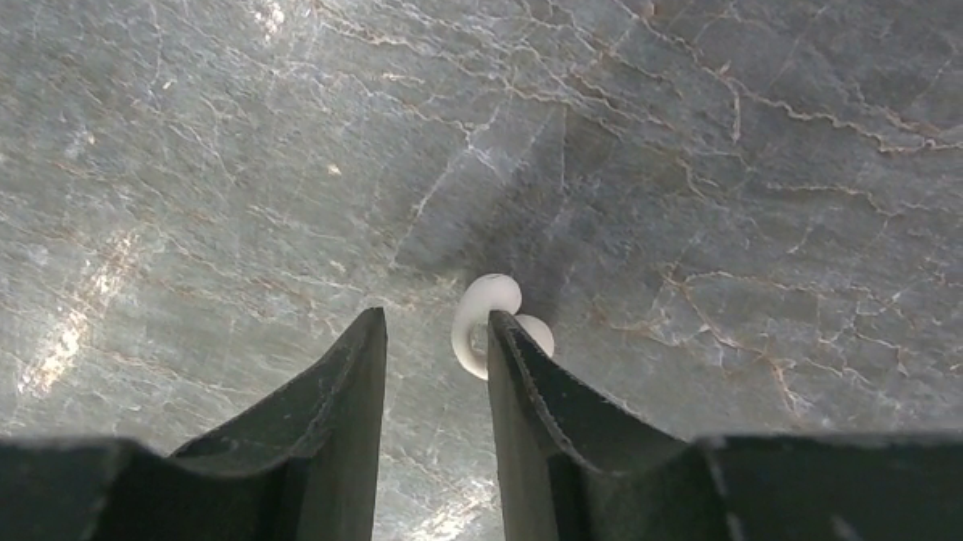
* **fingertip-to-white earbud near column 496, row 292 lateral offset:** 1.5 centimetres to the right
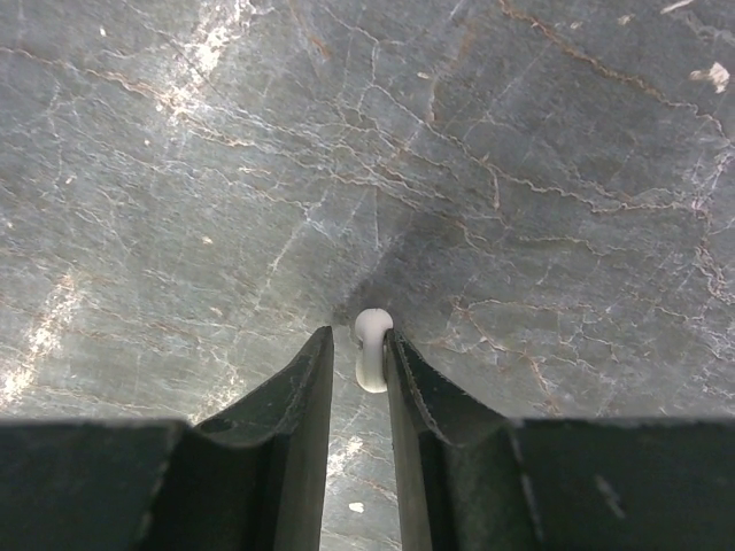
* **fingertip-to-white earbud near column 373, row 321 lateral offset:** 0.5 centimetres to the right
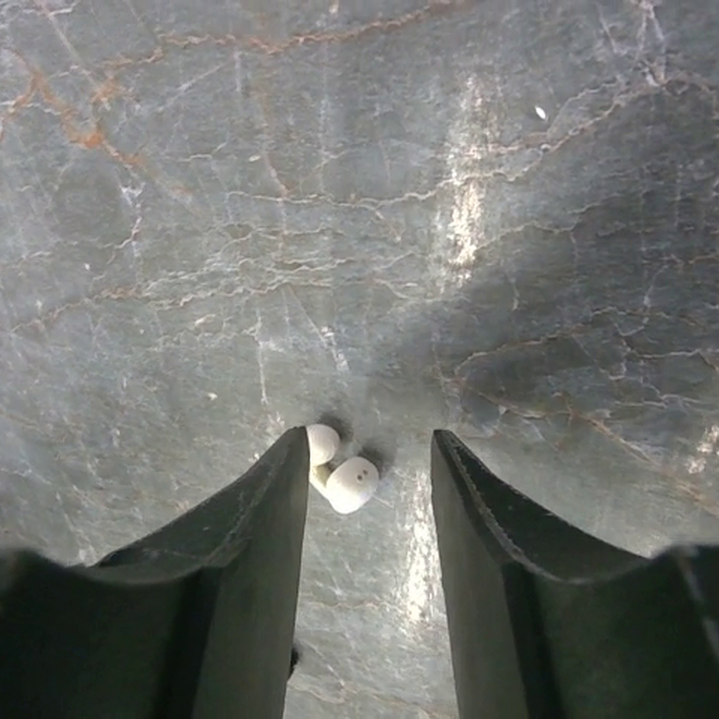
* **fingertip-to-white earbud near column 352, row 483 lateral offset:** 0.5 centimetres to the left
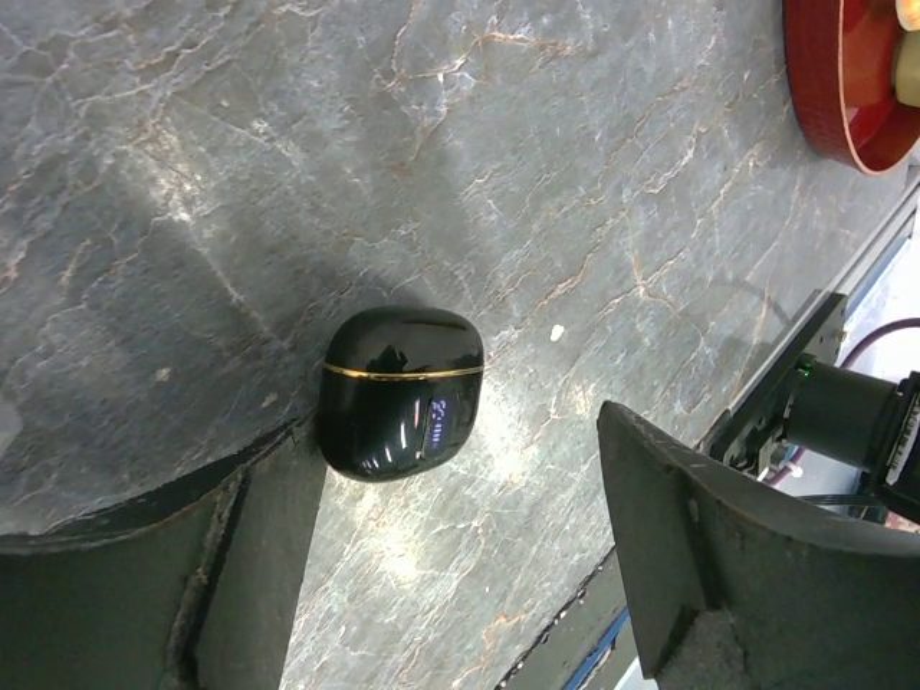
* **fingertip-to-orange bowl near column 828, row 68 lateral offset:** 17.0 centimetres to the right
